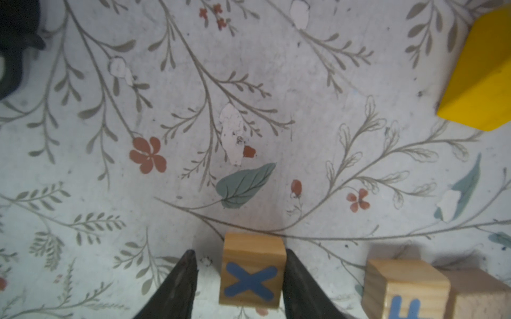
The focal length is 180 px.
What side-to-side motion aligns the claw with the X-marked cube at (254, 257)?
Right 0.007 m.

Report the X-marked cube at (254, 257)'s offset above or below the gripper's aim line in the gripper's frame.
Up 0.012 m.

